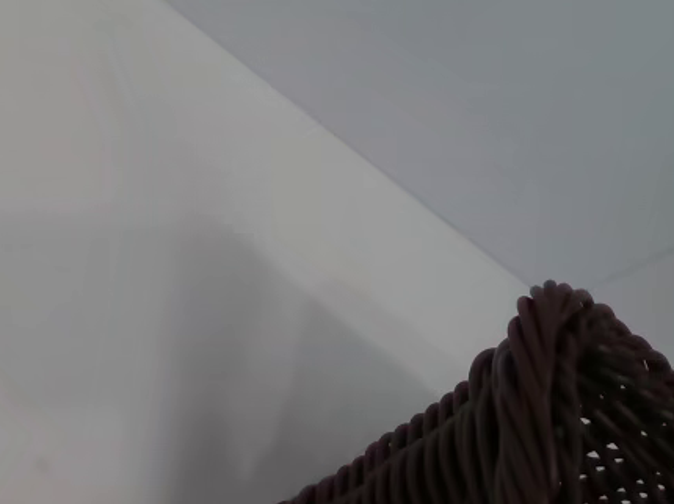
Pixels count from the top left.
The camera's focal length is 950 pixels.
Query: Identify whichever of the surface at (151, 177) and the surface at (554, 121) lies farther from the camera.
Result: The surface at (554, 121)
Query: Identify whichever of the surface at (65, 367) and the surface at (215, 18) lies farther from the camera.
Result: The surface at (215, 18)
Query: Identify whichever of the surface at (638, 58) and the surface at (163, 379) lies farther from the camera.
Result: The surface at (638, 58)
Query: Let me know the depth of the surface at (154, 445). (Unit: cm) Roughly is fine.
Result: About 27 cm
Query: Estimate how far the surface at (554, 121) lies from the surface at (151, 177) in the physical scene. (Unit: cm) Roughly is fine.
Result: About 22 cm
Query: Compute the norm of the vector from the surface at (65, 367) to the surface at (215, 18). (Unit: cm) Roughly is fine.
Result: About 20 cm
